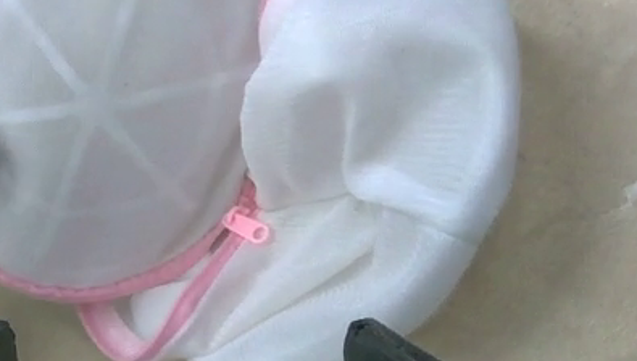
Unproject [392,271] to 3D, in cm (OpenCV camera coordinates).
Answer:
(2.0, 2.6, 20.7)

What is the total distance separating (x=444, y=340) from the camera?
235 mm

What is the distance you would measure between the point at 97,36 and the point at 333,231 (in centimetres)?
10.1

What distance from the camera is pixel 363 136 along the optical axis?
0.208 m

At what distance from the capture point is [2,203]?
0.790 ft

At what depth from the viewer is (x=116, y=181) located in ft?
0.809

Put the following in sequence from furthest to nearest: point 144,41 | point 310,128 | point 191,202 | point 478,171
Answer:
1. point 191,202
2. point 144,41
3. point 310,128
4. point 478,171

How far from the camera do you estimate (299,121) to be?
0.697 ft

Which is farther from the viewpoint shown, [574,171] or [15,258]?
[15,258]

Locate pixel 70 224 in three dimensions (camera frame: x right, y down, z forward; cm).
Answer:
(-9.2, 1.6, 24.8)

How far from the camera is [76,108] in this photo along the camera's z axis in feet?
0.770

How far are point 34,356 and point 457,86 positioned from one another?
26.3cm

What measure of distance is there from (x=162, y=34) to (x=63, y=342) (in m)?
0.181

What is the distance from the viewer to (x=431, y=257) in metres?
0.199

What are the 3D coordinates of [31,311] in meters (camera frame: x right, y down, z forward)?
(-0.155, 0.070, 0.355)

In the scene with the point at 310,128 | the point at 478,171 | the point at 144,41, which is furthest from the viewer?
the point at 144,41

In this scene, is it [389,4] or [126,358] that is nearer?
[389,4]

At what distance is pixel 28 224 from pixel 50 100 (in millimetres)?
47

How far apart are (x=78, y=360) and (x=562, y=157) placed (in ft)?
0.766

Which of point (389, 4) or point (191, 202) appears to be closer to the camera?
point (389, 4)

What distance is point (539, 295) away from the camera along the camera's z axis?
0.223m

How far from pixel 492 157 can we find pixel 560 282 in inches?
2.10

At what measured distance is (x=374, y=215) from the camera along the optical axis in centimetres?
21.6
